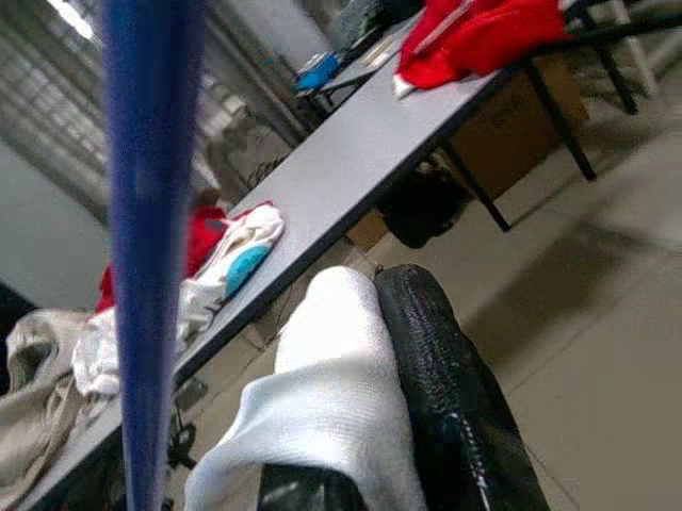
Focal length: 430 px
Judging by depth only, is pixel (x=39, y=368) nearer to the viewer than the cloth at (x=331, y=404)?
No.

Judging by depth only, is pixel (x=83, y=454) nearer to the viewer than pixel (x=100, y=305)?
Yes.

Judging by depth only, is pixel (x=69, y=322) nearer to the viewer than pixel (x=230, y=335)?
No.

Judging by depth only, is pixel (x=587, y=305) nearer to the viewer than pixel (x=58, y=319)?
No.

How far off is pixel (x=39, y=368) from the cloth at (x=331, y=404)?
91.8 cm.

